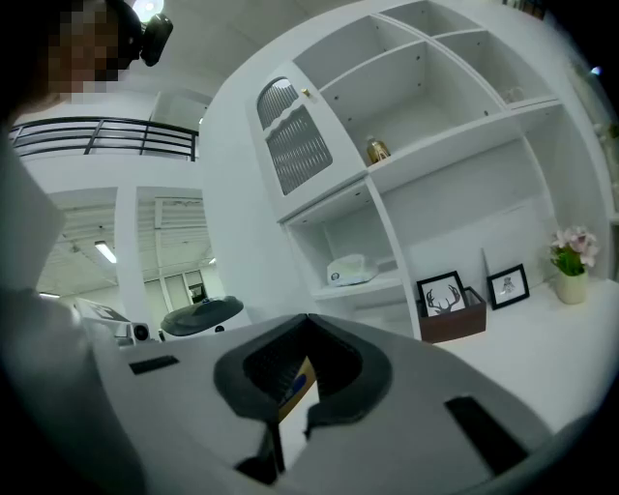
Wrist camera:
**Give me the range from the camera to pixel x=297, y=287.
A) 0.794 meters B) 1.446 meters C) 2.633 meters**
A

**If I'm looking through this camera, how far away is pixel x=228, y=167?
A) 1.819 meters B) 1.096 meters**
B

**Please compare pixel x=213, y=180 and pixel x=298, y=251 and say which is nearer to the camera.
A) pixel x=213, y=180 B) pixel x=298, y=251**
B

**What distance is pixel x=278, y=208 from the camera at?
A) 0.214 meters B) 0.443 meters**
B

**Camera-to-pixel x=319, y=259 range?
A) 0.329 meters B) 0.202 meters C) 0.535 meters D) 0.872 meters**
C

